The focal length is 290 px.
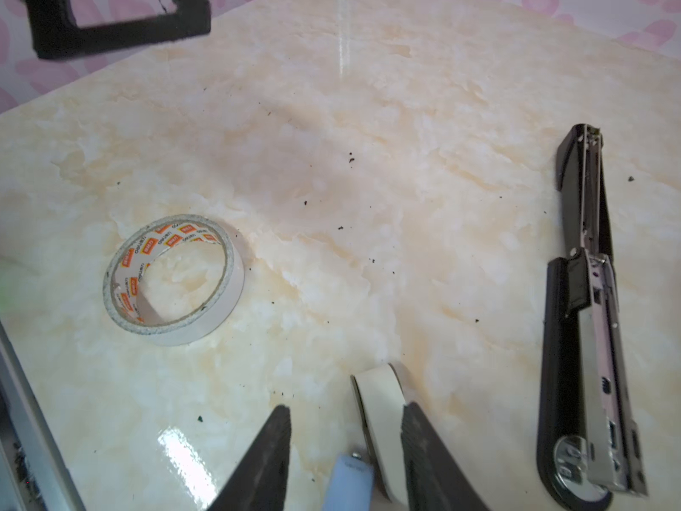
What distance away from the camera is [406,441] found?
0.278 feet

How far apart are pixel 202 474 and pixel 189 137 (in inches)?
11.31

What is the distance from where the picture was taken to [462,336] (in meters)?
0.203

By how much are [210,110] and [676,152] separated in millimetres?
494

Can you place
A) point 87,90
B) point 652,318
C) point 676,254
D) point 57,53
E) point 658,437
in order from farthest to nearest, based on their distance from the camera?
point 87,90 → point 676,254 → point 652,318 → point 658,437 → point 57,53

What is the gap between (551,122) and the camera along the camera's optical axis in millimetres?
309

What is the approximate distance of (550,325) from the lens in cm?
20.0

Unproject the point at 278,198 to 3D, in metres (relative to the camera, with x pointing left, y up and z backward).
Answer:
(0.057, 0.050, -0.266)

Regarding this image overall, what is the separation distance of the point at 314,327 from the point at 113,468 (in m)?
0.140

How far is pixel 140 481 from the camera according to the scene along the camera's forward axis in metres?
0.168

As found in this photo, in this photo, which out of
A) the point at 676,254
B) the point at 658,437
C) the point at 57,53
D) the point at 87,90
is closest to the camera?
the point at 57,53

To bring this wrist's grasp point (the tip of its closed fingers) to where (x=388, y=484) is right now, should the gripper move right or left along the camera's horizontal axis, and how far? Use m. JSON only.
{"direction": "right", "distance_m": 0.025}

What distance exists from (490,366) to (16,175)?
0.455 m

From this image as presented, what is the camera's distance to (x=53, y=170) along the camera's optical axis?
0.288 meters

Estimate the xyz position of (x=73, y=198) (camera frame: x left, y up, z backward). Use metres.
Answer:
(0.250, 0.050, -0.271)

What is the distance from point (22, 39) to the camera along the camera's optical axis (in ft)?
1.226

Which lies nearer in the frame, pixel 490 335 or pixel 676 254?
pixel 490 335

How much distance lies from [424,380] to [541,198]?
0.635 ft

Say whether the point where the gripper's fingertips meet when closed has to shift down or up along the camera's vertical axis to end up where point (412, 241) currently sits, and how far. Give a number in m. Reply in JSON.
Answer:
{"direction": "up", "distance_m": 0.061}

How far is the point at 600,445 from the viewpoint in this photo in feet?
0.478

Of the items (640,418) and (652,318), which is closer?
(640,418)

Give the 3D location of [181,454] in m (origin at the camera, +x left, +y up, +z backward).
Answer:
(0.096, -0.112, -0.174)

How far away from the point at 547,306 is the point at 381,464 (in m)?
0.159

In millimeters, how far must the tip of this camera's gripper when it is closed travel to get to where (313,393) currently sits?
101

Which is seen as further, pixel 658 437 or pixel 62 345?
pixel 62 345

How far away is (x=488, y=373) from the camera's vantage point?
0.191 metres

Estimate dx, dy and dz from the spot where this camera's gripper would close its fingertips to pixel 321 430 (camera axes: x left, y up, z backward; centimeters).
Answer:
(1.2, -5.1, -8.3)
